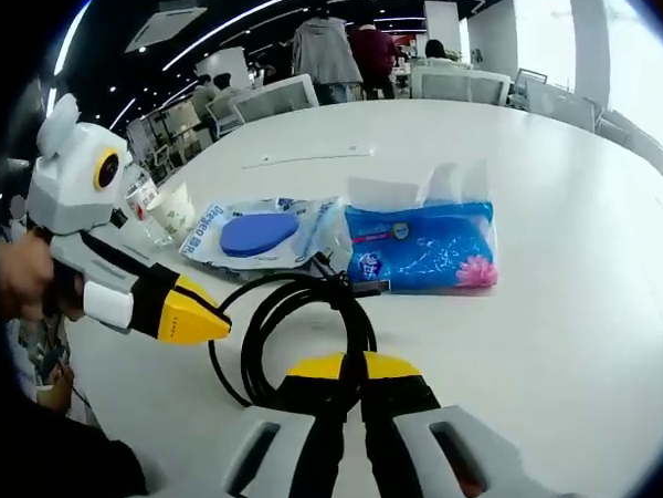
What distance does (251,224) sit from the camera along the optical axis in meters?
0.296

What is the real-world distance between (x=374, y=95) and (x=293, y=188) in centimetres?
264.3

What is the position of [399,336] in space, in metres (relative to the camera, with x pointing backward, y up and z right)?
(-0.167, -0.068, 0.052)

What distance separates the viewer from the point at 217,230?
31.3cm

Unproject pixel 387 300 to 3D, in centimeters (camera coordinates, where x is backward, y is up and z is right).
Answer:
(-19.2, -4.4, 4.7)

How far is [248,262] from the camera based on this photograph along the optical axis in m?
0.240

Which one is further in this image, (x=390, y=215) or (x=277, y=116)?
(x=277, y=116)

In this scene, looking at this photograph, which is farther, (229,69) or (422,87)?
(229,69)

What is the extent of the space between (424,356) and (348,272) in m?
0.096

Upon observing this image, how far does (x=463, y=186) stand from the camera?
0.545 feet

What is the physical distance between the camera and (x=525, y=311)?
0.477ft

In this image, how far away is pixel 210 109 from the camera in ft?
8.452

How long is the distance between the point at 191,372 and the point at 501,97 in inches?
50.16

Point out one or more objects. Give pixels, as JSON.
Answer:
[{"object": "air-conditioning vent", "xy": [158, 29]}]

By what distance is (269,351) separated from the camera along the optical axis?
0.180 metres

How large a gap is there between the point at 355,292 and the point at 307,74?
1116mm

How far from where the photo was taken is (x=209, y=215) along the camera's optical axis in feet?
1.044

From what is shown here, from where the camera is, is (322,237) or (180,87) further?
(180,87)
